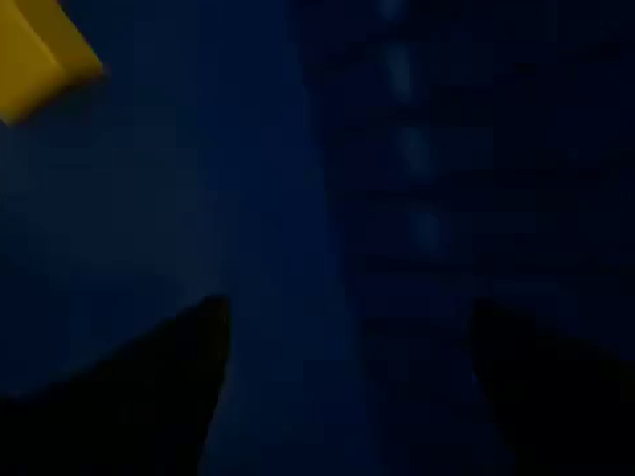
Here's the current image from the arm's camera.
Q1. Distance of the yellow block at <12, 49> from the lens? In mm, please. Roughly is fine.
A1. 130 millimetres

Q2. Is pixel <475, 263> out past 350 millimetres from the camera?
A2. no

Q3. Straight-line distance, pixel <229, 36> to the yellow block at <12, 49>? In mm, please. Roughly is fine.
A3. 85 millimetres

